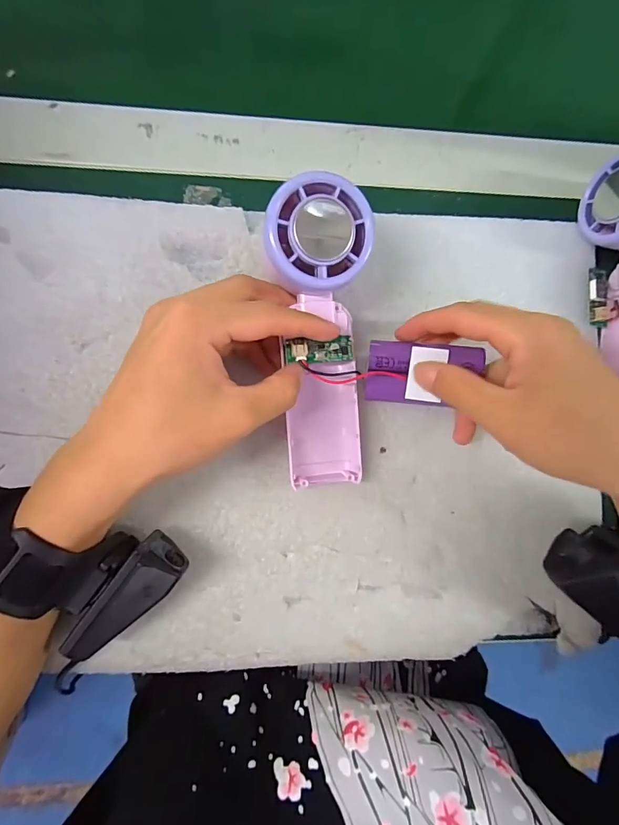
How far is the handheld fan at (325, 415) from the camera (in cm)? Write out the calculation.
Endpoints: (319, 170), (319, 484)
Physical size ≈ 17.4 cm
Apparent size = 484 - 170 = 314 px
Focal length ≈ 420 px
Distance = focal length · physical size / apparent size = 420 · 17.4 / 314 = 23.3 cm
